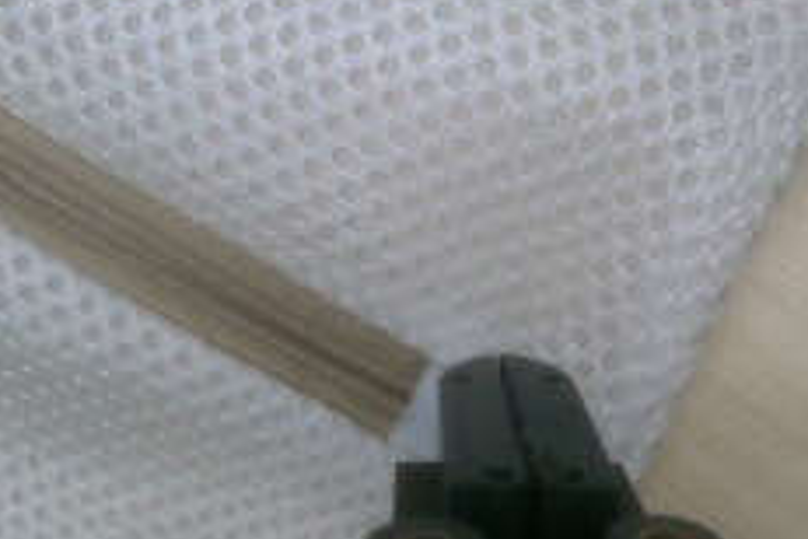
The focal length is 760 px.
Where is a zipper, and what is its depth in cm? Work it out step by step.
Pixel: (92, 229)
Opposite edges: (19, 230), (68, 149)
Size in the image = √((68 - 19)² + (230 - 149)²) = 95 px
Actual size ≈ 1.3 cm
Depth = focal length · actual size / size in the image = 760 · 1.3 / 95 = 10.4 cm
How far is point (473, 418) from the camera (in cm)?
7.9
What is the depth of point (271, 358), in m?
0.103
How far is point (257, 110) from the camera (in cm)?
9.7
